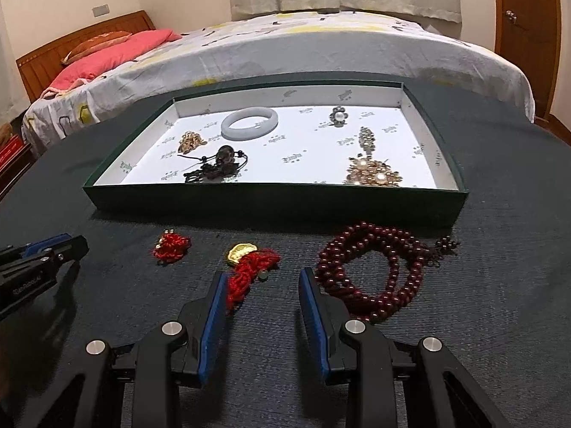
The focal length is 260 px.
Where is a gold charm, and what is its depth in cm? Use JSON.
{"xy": [239, 250], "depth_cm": 17.0}
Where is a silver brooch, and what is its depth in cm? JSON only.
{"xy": [339, 115], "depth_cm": 26.5}
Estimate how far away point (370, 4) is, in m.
1.208
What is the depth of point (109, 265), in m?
0.185
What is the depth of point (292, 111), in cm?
31.3
